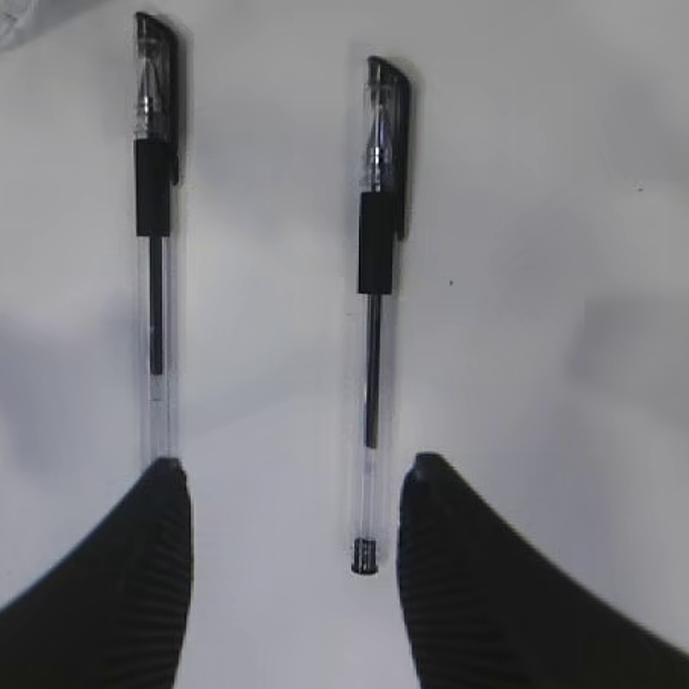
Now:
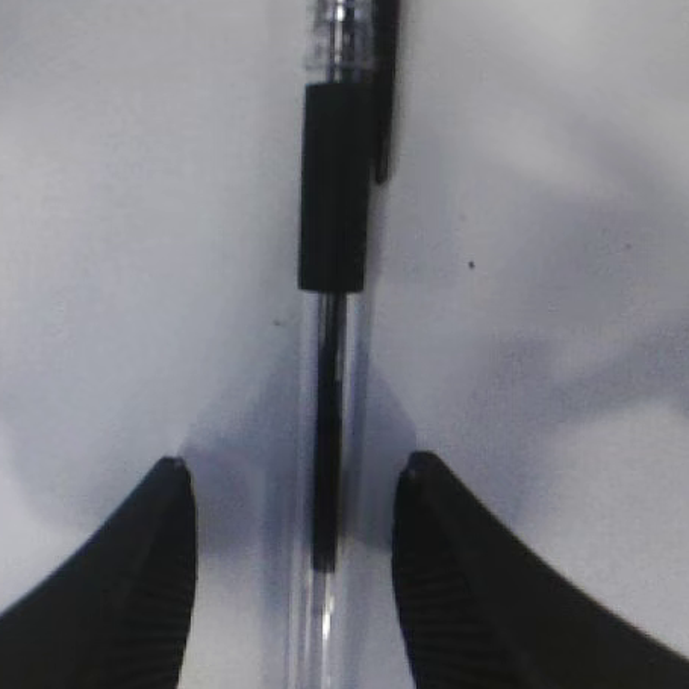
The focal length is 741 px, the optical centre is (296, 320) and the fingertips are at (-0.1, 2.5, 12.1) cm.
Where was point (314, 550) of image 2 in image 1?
[365, 434]
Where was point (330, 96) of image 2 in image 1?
[373, 199]
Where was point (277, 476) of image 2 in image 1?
[347, 395]
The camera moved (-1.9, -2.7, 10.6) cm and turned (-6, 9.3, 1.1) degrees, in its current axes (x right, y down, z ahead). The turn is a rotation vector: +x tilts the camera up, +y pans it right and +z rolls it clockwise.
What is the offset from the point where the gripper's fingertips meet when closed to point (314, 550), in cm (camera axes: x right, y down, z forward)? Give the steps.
In image 1: (365, 434)
Lens distortion: small
Corrected for the turn = (365, 434) rotated by (6, -9.3, -1.1) degrees = (246, 355)
Disparity in y = 355 - 550 = -195 px
Pixels from centre = 355 - 320 = 35 px
Depth = (focal length * move down - pixels from centre * move ahead) / disparity = (741 * (-2.7) - 35 * 10.6) / (-195) = (-2000.7 - 371) / (-195) = -2371.7 / (-195) = 12.2 cm
Right of the camera = (x - centre x) * depth / focal length = (314 - 296) * 12.2 / 741 = 0.3 cm
Down from the camera = (y - centre y) * depth / focal length = (550 - 320) * 12.2 / 741 = 3.8 cm
Offset = (right, down, depth) - fingertips = (0.3, 3.8, 12.2) - (-0.1, 2.5, 12.1) = (0.4, 1.3, 0.1) cm
Would closing now pinch that exact spot? maybe
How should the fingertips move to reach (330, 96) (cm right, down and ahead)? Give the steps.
In image 1: (373, 199)
Lens distortion: small
Corrected for the turn = (373, 199) rotated by (6, -9.3, -1.1) degrees = (250, 118)
Disparity in x = 250 - 330 = -80 px
Pixels from centre = 250 - 296 = -46 px
Depth = (focal length * move right - pixels from centre * move ahead) / disparity = (741 * (-1.9) - (-46) * 10.6) / (-80) = (-1407.9 - (-487.6)) / (-80) = -920.3 / (-80) = 11.5 cm
Right of the camera = (x - centre x) * depth / focal length = (330 - 296) * 11.5 / 741 = 0.5 cm
Down from the camera = (y - centre y) * depth / focal length = (96 - 320) * 11.5 / 741 = -3.5 cm
Offset = (right, down, depth) - fingertips = (0.5, -3.5, 11.5) - (-0.1, 2.5, 12.1) = (0.6, -6.0, -0.6) cm
Would closing now pinch that exact spot? no
